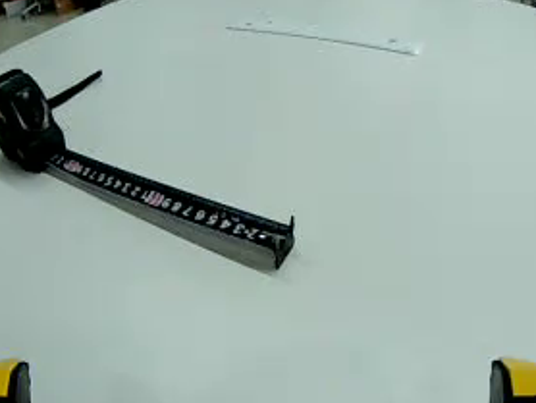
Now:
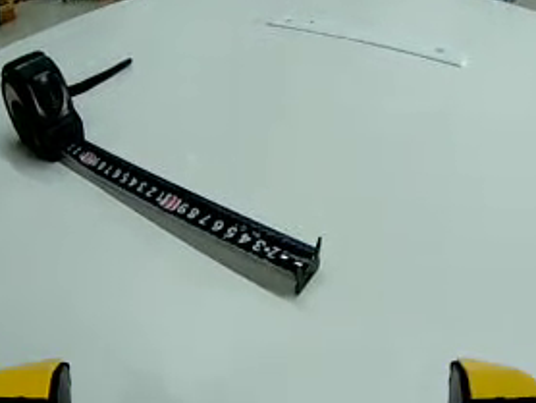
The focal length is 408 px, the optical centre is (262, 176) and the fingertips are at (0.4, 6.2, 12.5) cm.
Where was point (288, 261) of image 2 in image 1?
[266, 239]
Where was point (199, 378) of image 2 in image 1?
[183, 367]
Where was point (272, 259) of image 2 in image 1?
[252, 239]
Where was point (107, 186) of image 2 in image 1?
[92, 189]
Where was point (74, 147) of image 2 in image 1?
[57, 157]
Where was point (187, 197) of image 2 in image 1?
[170, 192]
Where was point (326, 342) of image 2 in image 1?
[306, 308]
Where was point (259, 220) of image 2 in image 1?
[237, 207]
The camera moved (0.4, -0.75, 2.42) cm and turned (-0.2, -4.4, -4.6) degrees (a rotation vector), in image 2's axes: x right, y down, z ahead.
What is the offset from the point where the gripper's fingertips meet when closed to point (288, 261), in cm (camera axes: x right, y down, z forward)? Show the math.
Same point in image 1: (266, 239)
Lens distortion: small
Without the rotation = (266, 239) rotated by (0.2, 4.4, 4.6) degrees = (292, 239)
Disparity in y = 239 - 261 = -22 px
Pixels from centre = 239 - 176 = 63 px
Depth = (focal length * move down - pixels from centre * move ahead) / disparity = (408 * (-0.75) - 63 * 2.42) / (-22) = (-306 - 152.46) / (-22) = -458.46 / (-22) = 20.8 cm
Right of the camera = (x - centre x) * depth / focal length = (288 - 262) * 20.8 / 408 = 1.3 cm
Down from the camera = (y - centre y) * depth / focal length = (261 - 176) * 20.8 / 408 = 4.3 cm
Offset = (right, down, depth) - fingertips = (1.3, 4.3, 20.8) - (0.4, 6.2, 12.5) = (0.9, -1.9, 8.3) cm
Between the fingers? no
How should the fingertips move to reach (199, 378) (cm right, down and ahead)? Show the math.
Same point in image 1: (183, 367)
Lens distortion: too large to triangulate
Estimated depth ~ 17.2 cm
Right of the camera ~ -2.9 cm
Down from the camera ~ 9.4 cm
Offset = (right, down, depth) - fingertips = (-2.9, 9.4, 17.2) - (0.4, 6.2, 12.5) = (-3.3, 3.2, 4.7) cm
Between the fingers? no
